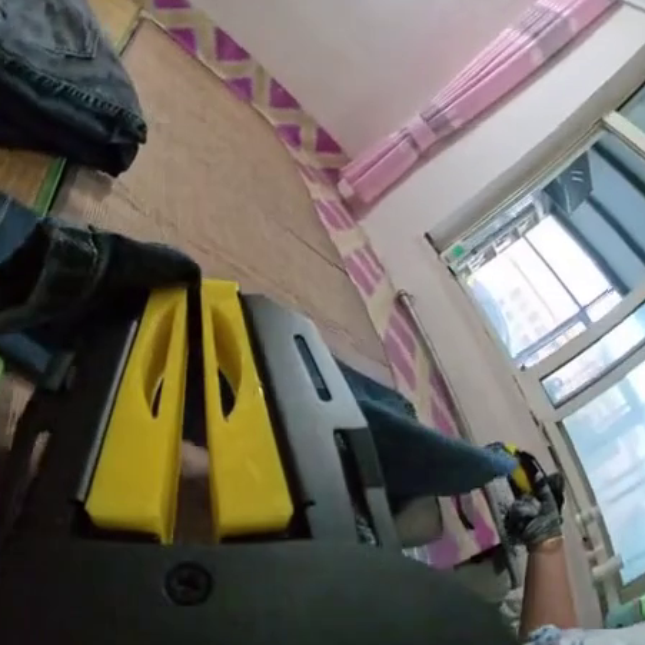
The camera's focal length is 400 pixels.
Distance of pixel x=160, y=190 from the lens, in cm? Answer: Maybe 58 centimeters.
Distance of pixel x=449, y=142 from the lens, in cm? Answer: That's 211 centimeters.
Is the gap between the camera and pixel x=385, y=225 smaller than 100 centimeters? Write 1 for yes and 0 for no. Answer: 0
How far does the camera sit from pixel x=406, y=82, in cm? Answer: I'd say 205 centimeters.
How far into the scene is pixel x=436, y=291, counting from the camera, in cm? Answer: 193 centimeters or so.
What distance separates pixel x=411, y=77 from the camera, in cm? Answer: That's 203 centimeters.
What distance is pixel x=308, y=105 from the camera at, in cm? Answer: Roughly 205 centimeters from the viewpoint.
